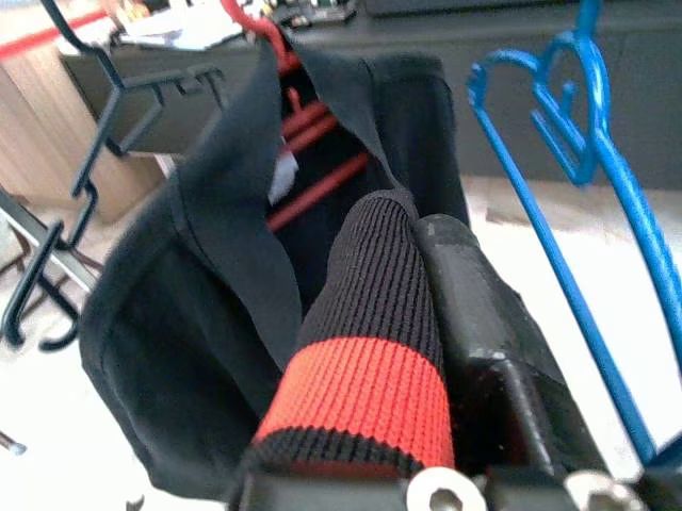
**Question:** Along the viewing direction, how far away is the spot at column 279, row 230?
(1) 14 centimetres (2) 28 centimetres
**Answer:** 2

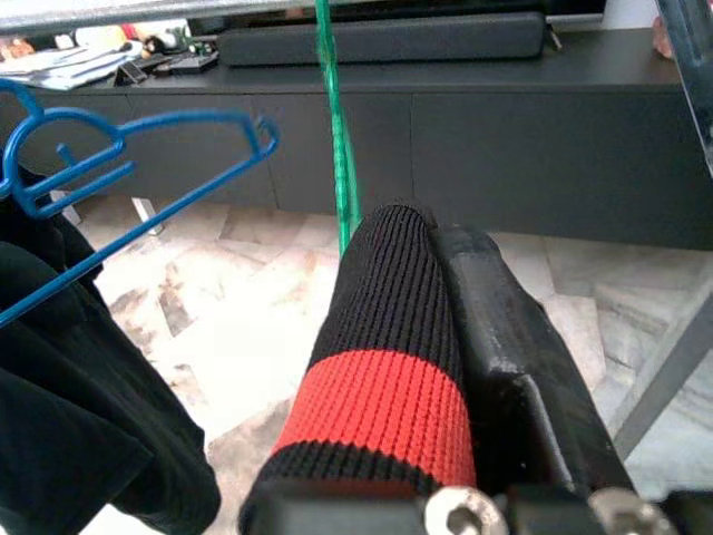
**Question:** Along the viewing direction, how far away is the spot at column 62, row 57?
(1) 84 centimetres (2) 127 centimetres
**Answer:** 2

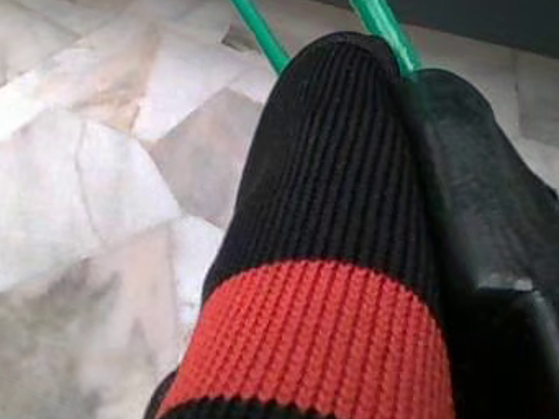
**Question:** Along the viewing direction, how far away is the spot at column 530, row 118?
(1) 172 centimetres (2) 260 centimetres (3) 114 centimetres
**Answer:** 3

